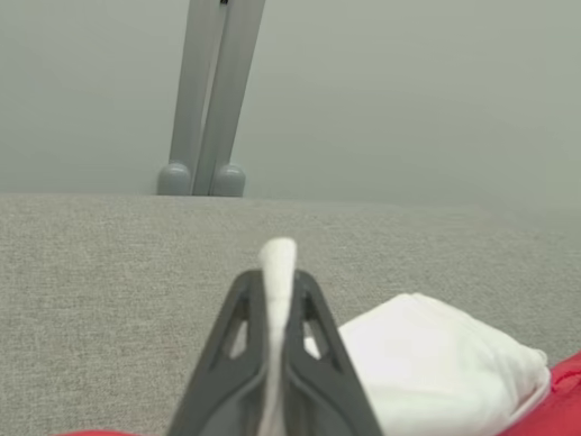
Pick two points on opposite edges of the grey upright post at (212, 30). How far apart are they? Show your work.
Real size ≈ 7.6 cm
Edge pixels: (187, 27), (257, 38)
Apparent size = √((257 - 187)² + (38 - 27)²) = 71 px
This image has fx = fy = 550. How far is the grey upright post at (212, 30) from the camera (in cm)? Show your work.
Distance = focal length × real size / apparent size = 550 × 7.6 / 71 = 58.9 cm
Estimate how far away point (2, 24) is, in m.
0.508
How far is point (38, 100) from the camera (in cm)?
56.2
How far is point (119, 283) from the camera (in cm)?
26.5
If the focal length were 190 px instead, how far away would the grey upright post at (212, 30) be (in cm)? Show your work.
Distance = focal length × real size / apparent size = 190 × 7.6 / 71 = 20.3 cm
